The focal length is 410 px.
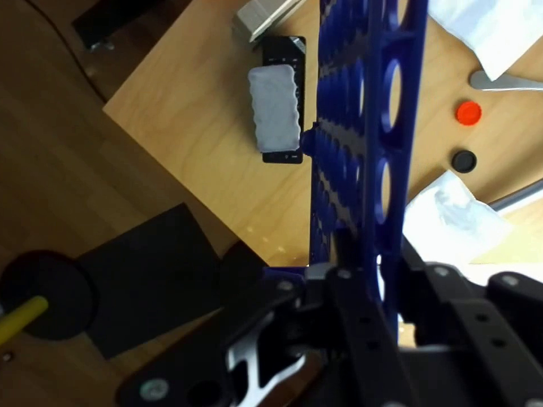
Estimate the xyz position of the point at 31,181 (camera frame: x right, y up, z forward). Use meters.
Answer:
(-0.801, 0.075, 1.443)

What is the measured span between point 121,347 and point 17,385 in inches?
19.17

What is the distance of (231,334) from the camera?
0.326 feet

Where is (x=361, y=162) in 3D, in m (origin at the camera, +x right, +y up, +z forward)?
(0.031, 0.014, 0.139)

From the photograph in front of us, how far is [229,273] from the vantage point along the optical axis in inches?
55.92

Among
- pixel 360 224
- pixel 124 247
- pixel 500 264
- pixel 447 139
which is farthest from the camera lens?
pixel 124 247

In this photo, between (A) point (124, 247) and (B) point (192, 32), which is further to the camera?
(A) point (124, 247)

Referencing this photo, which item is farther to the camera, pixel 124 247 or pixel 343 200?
pixel 124 247

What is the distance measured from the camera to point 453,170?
0.547 m

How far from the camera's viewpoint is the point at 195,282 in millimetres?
1483

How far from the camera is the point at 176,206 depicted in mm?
1418

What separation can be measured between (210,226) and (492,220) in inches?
40.41

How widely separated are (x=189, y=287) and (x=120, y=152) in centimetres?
51.7

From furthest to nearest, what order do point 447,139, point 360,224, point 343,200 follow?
point 447,139, point 343,200, point 360,224

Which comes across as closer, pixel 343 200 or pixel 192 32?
pixel 343 200

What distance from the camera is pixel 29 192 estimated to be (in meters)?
1.455

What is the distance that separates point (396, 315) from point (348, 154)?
6.4 centimetres

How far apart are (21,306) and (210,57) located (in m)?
1.265

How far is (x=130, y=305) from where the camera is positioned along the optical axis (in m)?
1.541

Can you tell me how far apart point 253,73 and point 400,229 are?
41.3cm

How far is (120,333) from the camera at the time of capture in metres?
1.577

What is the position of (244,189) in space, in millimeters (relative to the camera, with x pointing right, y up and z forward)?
(-38, 20, 597)

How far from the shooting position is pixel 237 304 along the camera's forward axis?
111 millimetres
